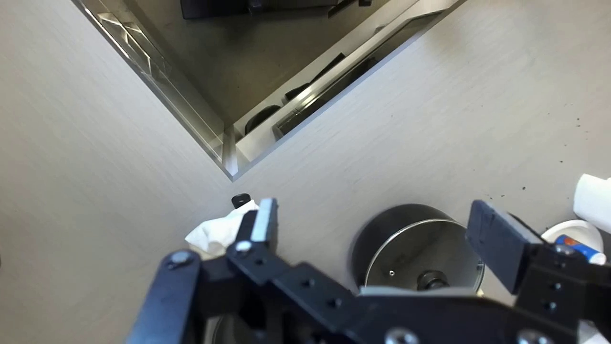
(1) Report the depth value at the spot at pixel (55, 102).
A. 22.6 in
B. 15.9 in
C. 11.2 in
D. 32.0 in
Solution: A. 22.6 in
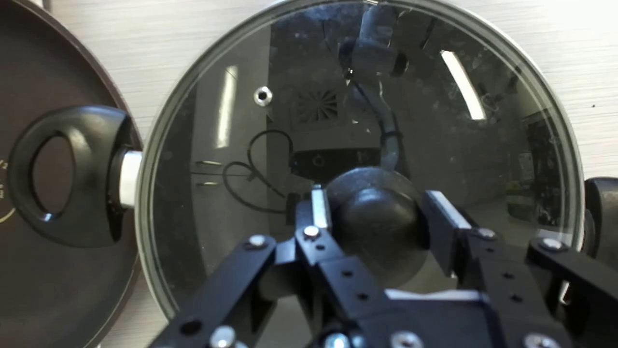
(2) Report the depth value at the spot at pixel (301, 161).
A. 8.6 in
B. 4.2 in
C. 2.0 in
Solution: A. 8.6 in
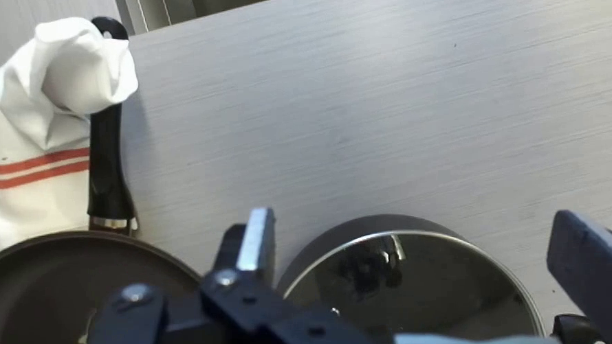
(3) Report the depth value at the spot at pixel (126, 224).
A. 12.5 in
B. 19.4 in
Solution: B. 19.4 in
